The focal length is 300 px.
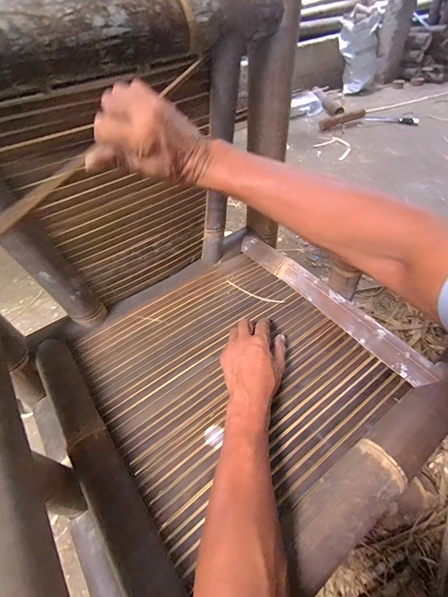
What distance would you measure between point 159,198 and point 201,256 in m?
0.169

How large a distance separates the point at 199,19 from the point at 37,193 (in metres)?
0.284

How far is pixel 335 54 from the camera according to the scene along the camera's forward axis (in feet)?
6.279

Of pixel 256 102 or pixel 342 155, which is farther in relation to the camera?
pixel 342 155

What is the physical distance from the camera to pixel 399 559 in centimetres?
53.0

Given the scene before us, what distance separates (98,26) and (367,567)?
89.0 cm

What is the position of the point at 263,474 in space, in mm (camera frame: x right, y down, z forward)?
(43, 195, 327)

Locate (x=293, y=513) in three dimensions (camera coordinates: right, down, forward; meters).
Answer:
(0.079, 0.246, 0.339)

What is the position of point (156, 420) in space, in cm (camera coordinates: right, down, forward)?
(-9.6, 17.3, 41.9)

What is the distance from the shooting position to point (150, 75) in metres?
0.357

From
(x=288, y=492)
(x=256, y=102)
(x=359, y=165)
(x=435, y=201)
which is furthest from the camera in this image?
(x=359, y=165)

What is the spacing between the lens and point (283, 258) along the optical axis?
61.4cm

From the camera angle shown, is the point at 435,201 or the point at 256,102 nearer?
the point at 256,102

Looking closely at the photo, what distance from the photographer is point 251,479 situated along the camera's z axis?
31.7 cm

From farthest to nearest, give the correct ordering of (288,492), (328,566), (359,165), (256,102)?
1. (359,165)
2. (256,102)
3. (288,492)
4. (328,566)

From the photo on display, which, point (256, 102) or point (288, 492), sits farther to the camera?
point (256, 102)

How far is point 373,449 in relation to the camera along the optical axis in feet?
1.225

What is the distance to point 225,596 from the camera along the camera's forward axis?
0.240m

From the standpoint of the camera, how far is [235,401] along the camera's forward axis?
0.396 m

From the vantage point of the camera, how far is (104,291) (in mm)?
521

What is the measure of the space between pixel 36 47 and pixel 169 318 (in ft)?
1.283

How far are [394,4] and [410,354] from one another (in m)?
2.361

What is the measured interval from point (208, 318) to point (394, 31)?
7.845 ft
